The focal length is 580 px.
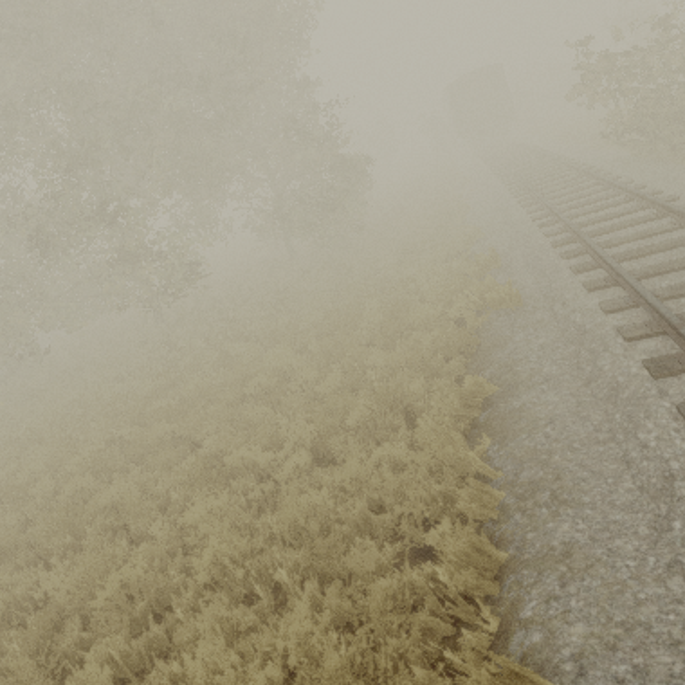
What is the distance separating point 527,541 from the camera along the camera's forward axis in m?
5.08

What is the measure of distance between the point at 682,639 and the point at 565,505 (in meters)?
1.45

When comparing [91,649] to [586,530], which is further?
[91,649]

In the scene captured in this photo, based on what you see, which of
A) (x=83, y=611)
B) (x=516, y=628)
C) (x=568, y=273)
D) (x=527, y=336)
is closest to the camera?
(x=516, y=628)

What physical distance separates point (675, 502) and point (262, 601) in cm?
364

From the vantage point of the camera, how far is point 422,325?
37.2 ft

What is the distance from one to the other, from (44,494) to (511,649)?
8281 millimetres

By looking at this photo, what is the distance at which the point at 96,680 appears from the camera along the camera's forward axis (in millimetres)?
5036

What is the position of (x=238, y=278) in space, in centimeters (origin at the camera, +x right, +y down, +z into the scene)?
(-446, -274, 2388)

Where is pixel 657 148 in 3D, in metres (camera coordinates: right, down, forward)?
(9.64, -6.10, 19.19)

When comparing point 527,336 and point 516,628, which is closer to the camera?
point 516,628

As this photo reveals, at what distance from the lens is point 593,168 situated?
19.0 metres

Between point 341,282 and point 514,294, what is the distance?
7.70 meters

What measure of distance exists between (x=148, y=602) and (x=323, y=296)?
1065 centimetres

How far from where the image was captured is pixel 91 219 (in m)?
15.6

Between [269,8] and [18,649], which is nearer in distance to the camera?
[18,649]

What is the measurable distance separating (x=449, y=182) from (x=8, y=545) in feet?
87.7

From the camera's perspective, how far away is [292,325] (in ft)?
45.2

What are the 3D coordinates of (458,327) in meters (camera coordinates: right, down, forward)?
(2.12, -0.32, 11.28)

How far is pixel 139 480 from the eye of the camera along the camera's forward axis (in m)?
8.96

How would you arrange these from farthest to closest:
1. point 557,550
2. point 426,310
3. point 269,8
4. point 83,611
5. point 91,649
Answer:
1. point 269,8
2. point 426,310
3. point 83,611
4. point 91,649
5. point 557,550

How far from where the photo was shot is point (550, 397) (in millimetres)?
6986
